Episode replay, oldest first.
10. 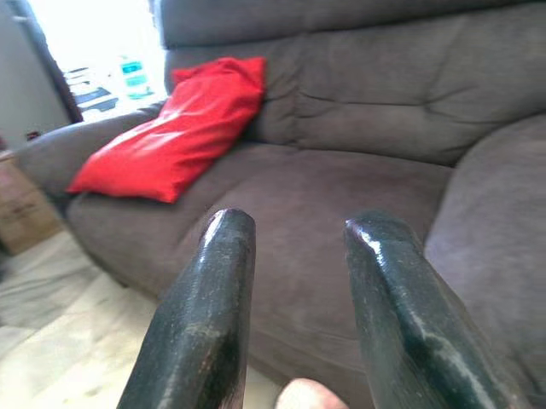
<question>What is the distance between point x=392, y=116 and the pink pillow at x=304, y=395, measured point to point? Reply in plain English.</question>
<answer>Point x=392, y=116 and the pink pillow at x=304, y=395 are 24.9 in apart.</answer>
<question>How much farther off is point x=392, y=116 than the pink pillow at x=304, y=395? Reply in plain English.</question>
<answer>The extra depth of point x=392, y=116 over the pink pillow at x=304, y=395 is 12.8 in.</answer>
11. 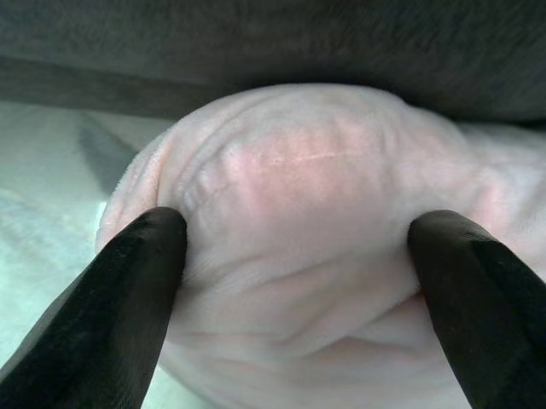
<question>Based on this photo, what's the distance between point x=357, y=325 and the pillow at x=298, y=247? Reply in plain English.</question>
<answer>As the crow flies, point x=357, y=325 to the pillow at x=298, y=247 is 1.1 in.</answer>
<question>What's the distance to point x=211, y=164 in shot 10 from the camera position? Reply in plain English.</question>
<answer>Along the camera's viewing axis, point x=211, y=164 in shot 10 is 35.9 in out.</answer>
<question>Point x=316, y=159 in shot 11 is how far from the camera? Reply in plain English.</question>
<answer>Point x=316, y=159 in shot 11 has a depth from the camera of 3.2 in.</answer>
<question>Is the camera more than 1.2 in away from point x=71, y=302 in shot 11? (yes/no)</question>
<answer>Yes</answer>
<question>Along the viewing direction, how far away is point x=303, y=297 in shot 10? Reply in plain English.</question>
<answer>Point x=303, y=297 in shot 10 is at a depth of 20.8 in.</answer>
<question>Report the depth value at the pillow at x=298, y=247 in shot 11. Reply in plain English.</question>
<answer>From the lens, the pillow at x=298, y=247 in shot 11 is about 3.3 in away.</answer>
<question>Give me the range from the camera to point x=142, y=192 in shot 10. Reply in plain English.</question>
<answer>Point x=142, y=192 in shot 10 sits 31.8 in from the camera.</answer>
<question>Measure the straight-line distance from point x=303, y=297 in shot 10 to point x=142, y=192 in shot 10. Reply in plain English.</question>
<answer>The straight-line distance between point x=303, y=297 in shot 10 and point x=142, y=192 in shot 10 is 19.1 in.</answer>
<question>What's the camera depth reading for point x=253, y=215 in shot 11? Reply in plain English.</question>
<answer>From the lens, point x=253, y=215 in shot 11 is about 3.2 in away.</answer>
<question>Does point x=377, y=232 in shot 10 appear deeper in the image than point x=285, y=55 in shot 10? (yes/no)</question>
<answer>No</answer>
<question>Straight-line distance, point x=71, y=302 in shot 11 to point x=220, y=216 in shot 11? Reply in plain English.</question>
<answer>The vector from point x=71, y=302 in shot 11 to point x=220, y=216 in shot 11 has a length of 1.5 in.</answer>
